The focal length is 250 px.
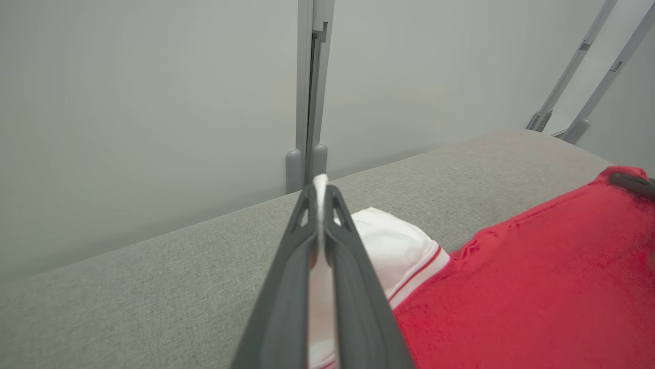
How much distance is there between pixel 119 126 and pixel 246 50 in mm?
237

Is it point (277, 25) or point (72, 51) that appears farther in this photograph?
point (277, 25)

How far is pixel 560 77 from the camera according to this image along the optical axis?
95.0 cm

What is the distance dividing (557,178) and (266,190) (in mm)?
561

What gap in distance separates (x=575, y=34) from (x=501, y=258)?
1076 mm

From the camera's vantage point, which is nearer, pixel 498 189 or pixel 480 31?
pixel 498 189

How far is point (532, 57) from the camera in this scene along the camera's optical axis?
0.790 metres

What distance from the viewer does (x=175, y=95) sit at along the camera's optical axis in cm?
40.2

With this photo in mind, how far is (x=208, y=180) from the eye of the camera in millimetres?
523

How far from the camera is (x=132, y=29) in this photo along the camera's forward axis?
328 millimetres

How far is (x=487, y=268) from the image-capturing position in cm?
22.6

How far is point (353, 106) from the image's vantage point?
0.590 meters

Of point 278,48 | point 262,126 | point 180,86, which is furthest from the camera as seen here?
point 262,126

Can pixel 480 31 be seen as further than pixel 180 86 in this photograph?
Yes

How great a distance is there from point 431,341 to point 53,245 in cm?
64.8

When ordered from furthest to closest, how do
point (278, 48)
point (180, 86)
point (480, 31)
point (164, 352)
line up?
point (480, 31)
point (278, 48)
point (180, 86)
point (164, 352)

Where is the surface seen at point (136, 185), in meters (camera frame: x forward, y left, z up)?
(0.458, 0.354, -0.013)

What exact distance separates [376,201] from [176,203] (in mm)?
434

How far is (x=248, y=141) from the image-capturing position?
0.518m

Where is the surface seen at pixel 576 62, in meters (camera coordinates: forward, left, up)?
(0.871, -0.917, 0.426)

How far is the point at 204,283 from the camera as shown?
209 millimetres

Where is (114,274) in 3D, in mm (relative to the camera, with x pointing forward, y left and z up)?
(214, 187, -84)

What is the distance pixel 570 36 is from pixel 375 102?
0.808m
